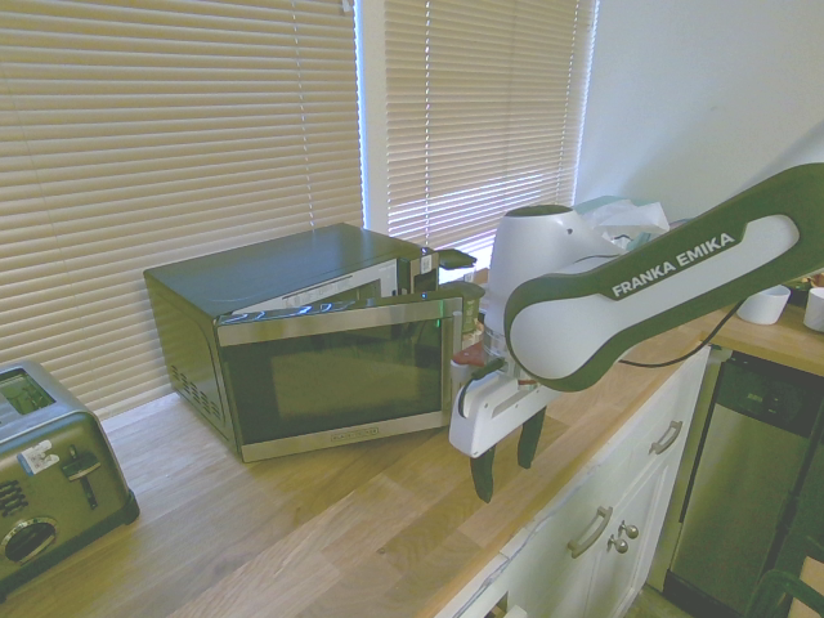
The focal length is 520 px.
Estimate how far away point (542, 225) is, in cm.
49.0
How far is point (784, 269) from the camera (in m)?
0.316
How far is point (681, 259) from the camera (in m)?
0.344
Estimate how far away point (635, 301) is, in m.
0.367
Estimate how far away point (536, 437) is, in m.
0.656
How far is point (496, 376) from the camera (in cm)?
55.3
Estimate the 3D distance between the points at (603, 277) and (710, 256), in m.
0.070
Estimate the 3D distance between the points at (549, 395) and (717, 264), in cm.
32.6
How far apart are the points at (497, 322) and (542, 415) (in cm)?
17.7
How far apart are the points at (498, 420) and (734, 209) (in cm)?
31.5
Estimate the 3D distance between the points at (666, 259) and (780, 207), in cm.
6.9
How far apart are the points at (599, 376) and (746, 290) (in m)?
0.118
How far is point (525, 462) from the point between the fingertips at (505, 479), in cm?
4.0
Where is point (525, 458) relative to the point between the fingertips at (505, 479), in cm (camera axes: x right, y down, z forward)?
3.0, -2.1, 1.9
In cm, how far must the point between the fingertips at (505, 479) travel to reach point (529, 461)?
4.2
